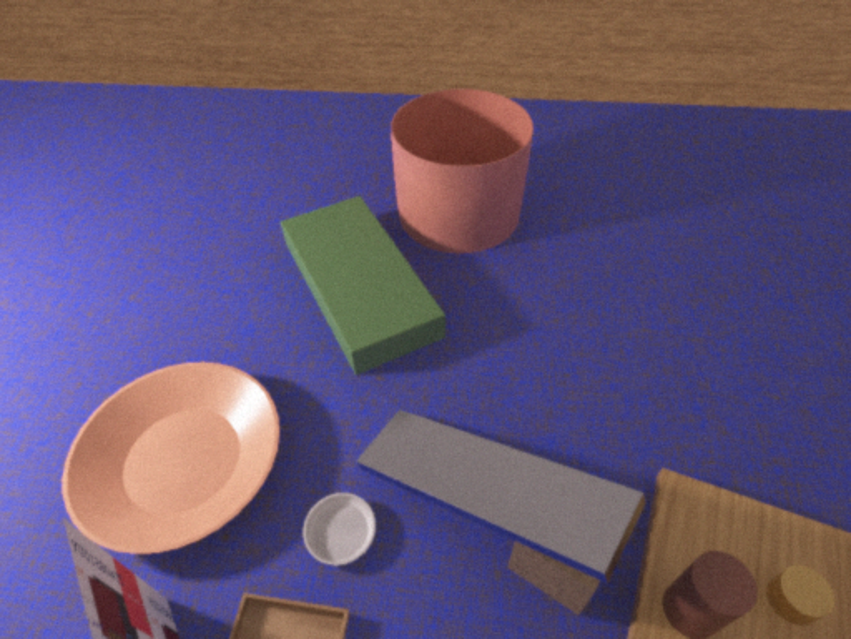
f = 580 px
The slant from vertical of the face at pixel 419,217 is 2 degrees.
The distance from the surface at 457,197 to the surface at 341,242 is 121 millimetres.
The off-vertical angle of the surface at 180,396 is 60 degrees.
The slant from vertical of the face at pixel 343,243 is 90 degrees.
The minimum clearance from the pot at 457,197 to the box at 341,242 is 31 millimetres.
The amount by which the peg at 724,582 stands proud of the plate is 57 millimetres.
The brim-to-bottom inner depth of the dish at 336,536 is 7 millimetres.
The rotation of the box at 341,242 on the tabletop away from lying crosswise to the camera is 63 degrees.
